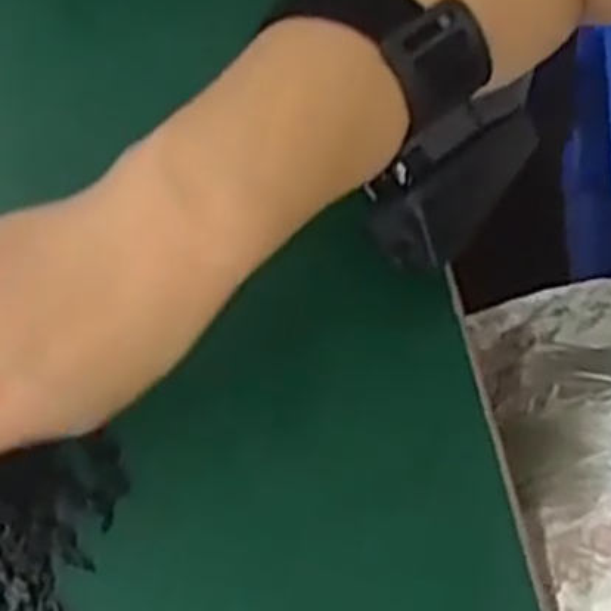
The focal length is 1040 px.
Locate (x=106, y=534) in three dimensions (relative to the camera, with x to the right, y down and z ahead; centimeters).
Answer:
(-6.5, 7.4, 34.5)

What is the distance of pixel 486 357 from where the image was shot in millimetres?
509

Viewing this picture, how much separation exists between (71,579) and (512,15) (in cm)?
24.5

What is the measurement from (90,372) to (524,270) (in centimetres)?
45.4

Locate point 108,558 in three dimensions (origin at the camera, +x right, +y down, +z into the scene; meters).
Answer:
(-0.064, 0.081, 0.343)

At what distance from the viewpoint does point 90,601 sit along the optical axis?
0.34 m

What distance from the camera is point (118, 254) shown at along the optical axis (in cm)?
29.1

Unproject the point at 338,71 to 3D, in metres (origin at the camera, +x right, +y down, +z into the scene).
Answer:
(0.010, -0.072, 0.317)

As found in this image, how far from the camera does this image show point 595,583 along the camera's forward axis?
1.192 feet

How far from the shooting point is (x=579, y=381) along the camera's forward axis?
406mm

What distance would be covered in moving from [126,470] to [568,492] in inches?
6.01

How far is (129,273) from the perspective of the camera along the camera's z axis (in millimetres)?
293

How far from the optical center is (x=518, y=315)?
20.35 inches

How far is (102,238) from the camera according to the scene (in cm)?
29.0

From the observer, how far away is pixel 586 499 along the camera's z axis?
1.233 feet

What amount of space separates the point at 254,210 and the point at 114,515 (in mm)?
116

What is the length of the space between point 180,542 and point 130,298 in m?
0.10

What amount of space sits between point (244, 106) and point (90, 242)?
2.43 inches
